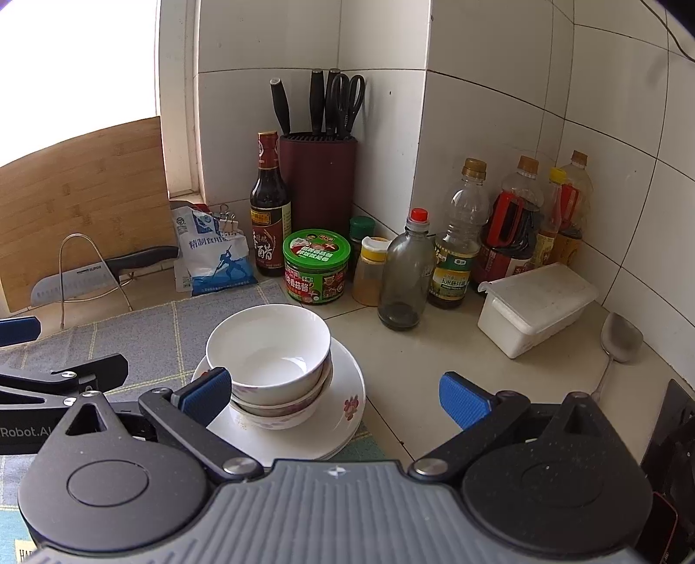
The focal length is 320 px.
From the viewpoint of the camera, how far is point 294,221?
1.714ft

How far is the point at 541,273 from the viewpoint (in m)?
0.469

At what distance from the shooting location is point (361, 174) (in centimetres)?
51.7

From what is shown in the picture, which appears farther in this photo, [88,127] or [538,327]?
[88,127]

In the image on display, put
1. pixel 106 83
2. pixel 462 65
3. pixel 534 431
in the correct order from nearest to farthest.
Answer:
1. pixel 534 431
2. pixel 462 65
3. pixel 106 83

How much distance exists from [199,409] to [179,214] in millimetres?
471

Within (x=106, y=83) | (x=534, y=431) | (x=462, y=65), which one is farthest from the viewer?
(x=106, y=83)

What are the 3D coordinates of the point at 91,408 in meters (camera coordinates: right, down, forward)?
(-0.069, 0.030, 0.066)

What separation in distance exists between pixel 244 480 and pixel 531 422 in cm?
7.8

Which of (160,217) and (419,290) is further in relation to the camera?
(160,217)

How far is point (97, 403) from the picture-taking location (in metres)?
0.071

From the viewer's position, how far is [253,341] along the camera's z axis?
0.299 m

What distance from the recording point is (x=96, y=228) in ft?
1.314

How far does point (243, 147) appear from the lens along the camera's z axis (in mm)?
509

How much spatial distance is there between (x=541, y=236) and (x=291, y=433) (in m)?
0.506

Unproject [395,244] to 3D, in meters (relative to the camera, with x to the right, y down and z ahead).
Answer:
(0.072, -0.069, 0.405)

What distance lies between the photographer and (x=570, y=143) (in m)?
0.510

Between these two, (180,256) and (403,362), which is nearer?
(403,362)

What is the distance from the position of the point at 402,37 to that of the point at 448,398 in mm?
464

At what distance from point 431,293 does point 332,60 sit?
1.515ft

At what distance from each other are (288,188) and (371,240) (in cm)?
16.0

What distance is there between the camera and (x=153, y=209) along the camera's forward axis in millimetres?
448

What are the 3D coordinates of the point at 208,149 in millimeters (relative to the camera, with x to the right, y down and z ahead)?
(-224, -257, 481)
